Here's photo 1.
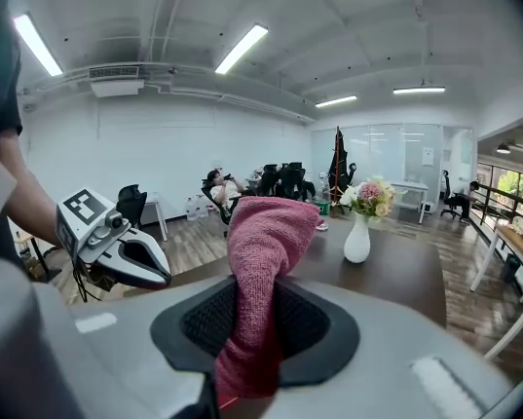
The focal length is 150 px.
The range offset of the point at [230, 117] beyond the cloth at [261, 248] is 321 centimetres.
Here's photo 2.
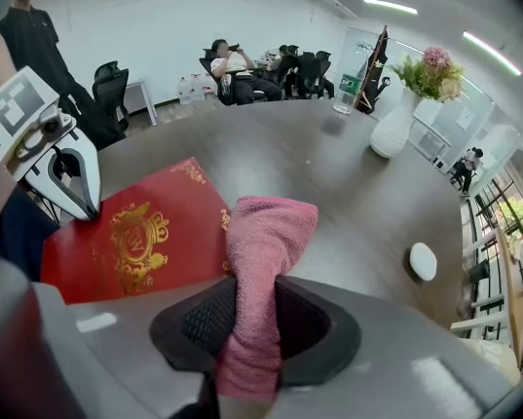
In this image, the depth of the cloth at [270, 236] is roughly 11 centimetres.
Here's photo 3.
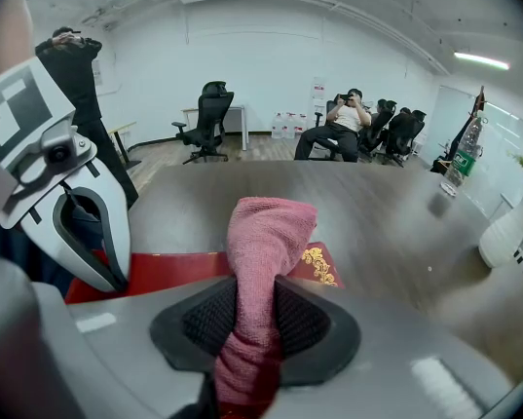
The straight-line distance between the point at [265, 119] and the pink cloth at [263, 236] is 320 centimetres.
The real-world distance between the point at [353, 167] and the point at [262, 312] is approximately 44 centimetres.
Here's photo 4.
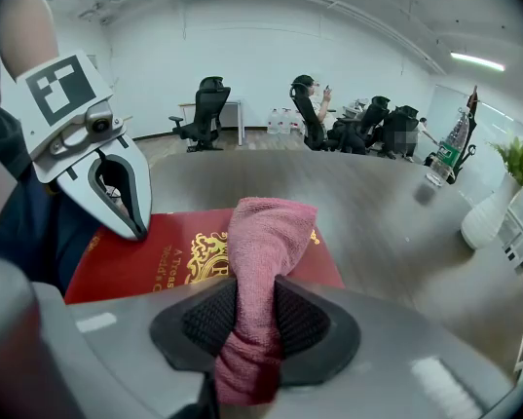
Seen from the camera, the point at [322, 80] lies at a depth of 228 centimetres.
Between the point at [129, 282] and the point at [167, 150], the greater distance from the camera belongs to the point at [167, 150].
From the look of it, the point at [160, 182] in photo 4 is 28 centimetres from the camera.
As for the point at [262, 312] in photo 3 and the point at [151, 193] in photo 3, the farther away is the point at [151, 193] in photo 3.
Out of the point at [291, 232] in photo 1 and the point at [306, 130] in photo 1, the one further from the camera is the point at [306, 130] in photo 1.
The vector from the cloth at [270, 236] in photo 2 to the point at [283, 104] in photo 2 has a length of 58 centimetres.
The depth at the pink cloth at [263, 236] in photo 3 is 11 centimetres.
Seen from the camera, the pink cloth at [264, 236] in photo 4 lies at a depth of 11 centimetres.
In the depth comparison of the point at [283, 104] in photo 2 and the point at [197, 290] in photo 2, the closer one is the point at [197, 290] in photo 2.
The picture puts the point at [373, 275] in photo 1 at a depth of 44 centimetres.
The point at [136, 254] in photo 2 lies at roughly 11 centimetres from the camera.
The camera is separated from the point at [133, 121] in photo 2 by 181 centimetres.
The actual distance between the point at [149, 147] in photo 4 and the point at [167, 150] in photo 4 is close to 63 centimetres.
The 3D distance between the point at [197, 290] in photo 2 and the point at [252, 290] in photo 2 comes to 3 centimetres.
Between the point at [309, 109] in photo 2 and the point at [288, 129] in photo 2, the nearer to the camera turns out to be the point at [288, 129] in photo 2.
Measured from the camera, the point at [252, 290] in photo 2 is 9 centimetres away.
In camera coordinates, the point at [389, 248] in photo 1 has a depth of 57 centimetres.
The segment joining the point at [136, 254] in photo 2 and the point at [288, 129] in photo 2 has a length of 40 centimetres.
